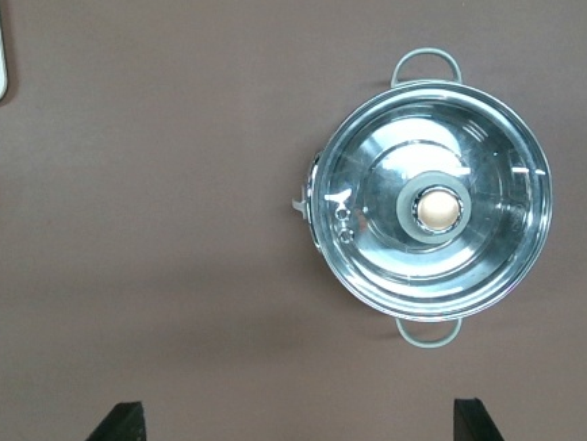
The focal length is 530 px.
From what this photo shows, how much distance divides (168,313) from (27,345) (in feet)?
0.655

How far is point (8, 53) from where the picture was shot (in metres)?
0.689

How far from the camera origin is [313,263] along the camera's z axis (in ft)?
2.188

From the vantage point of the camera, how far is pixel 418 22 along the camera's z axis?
0.621 meters

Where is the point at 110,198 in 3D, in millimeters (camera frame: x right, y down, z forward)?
(-234, -29, 691)

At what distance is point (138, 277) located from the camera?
69.7 cm

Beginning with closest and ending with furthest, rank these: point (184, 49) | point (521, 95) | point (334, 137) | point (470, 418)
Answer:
point (470, 418)
point (334, 137)
point (521, 95)
point (184, 49)

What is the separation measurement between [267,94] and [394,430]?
0.462 metres

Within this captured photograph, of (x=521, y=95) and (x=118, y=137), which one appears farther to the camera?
(x=118, y=137)

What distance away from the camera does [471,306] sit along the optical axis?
20.42 inches

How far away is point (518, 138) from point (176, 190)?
1.356 ft

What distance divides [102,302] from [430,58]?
0.523 m

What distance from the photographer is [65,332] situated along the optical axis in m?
0.717

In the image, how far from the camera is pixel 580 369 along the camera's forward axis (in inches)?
25.07

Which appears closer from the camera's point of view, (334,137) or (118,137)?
(334,137)

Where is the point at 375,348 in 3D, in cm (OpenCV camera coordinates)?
(10.6, 16.4, 66.8)

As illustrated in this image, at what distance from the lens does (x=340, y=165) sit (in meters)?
0.548

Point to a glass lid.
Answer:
(436, 211)
